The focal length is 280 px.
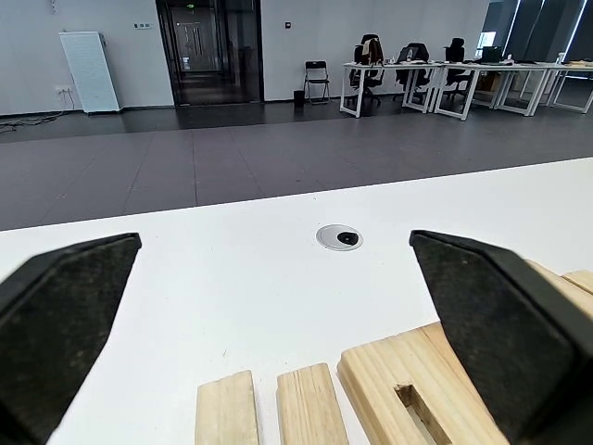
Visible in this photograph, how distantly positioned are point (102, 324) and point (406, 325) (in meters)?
0.238

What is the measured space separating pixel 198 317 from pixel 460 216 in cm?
39.7

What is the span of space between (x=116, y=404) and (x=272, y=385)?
0.107 meters

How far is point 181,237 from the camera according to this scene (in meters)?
0.370

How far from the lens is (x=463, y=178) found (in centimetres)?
56.2

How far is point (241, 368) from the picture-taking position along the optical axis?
0.214 metres

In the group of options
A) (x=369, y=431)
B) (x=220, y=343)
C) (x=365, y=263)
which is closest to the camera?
(x=369, y=431)

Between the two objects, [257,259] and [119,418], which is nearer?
[119,418]

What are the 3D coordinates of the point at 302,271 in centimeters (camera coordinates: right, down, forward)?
(0.9, 4.2, 31.2)

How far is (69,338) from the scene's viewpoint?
0.064m

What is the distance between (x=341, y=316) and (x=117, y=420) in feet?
0.599

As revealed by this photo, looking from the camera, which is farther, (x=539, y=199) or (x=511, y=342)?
(x=539, y=199)

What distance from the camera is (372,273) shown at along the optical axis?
0.311m

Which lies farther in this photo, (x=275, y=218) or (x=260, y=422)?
(x=275, y=218)

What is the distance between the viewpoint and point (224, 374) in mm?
210

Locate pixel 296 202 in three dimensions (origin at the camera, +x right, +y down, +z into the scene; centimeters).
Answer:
(0.3, -5.3, 46.6)

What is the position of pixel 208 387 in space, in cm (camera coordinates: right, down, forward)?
(-5.7, 10.2, 18.6)

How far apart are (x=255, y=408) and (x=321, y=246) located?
20.9cm

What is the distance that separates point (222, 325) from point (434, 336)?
0.569 ft

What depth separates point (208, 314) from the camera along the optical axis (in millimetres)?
260

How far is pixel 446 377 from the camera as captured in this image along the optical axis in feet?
0.606

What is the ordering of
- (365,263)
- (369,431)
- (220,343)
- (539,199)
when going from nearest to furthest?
(369,431) → (220,343) → (365,263) → (539,199)

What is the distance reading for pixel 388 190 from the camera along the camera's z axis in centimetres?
51.2
